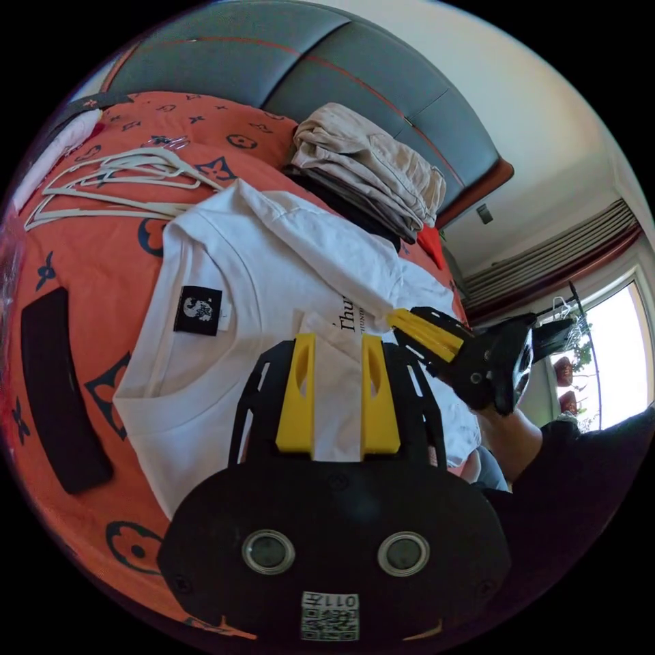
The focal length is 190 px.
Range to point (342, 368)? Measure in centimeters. around 21.3 centimeters
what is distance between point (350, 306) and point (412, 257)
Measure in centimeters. around 39.1 centimeters
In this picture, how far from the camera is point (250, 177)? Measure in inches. around 9.0 inches
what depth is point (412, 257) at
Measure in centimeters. around 51.9 centimeters
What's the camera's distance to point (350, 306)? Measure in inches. around 10.0 inches
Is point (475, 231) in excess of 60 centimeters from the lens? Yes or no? yes
